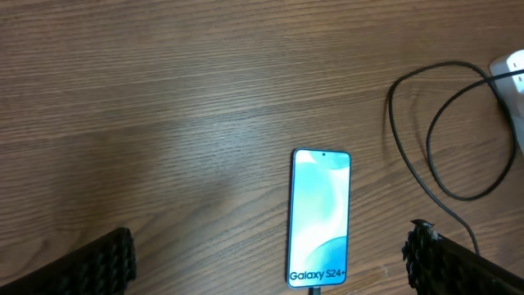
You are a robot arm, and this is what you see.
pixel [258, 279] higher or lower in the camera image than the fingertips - Lower.
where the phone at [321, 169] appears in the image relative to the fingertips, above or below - Above.
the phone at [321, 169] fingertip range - 227 millimetres.
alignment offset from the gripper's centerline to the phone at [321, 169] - Right: 69 millimetres, then down: 87 millimetres.
